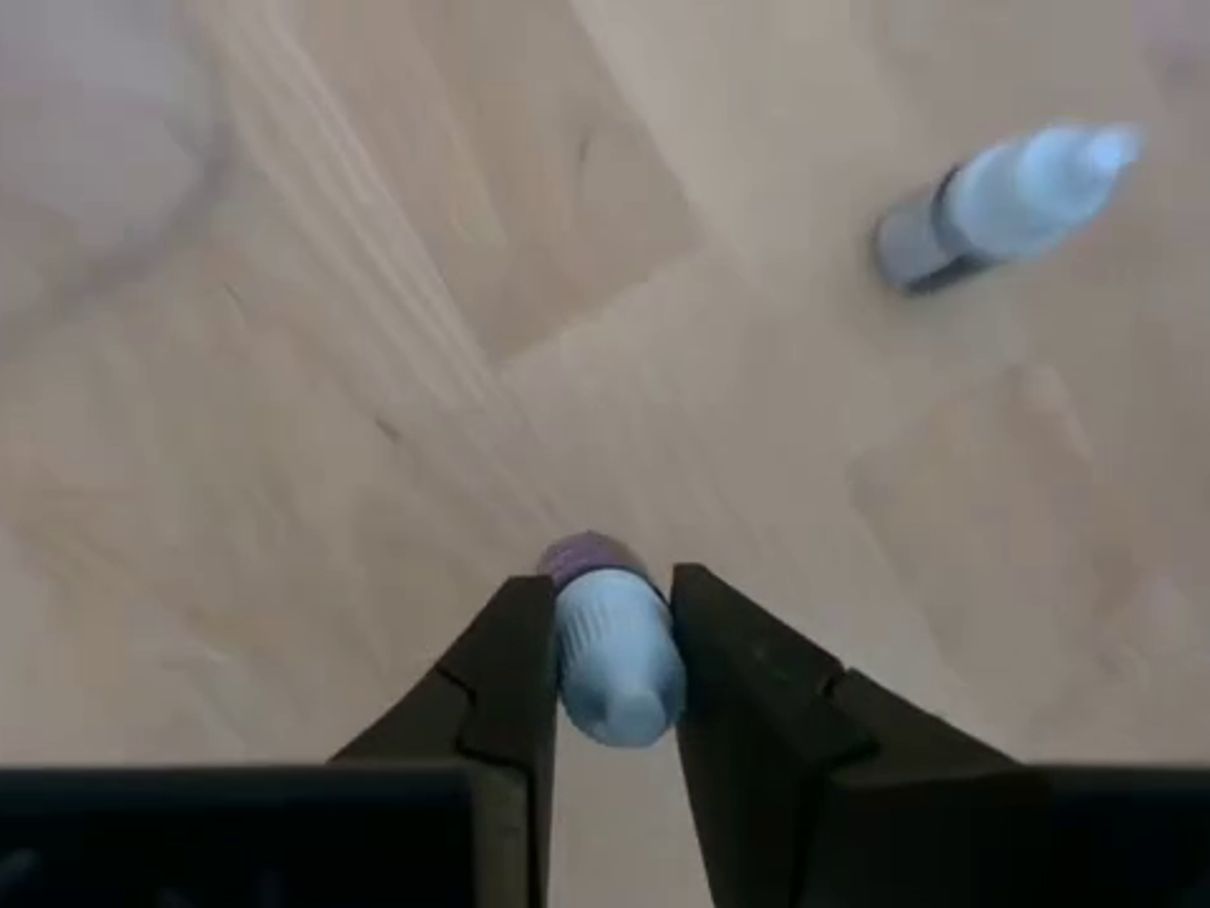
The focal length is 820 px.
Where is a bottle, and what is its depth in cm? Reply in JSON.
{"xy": [1022, 197], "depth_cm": 11.8}
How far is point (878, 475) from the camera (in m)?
0.156
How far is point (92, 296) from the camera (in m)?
0.153
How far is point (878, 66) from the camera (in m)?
0.157
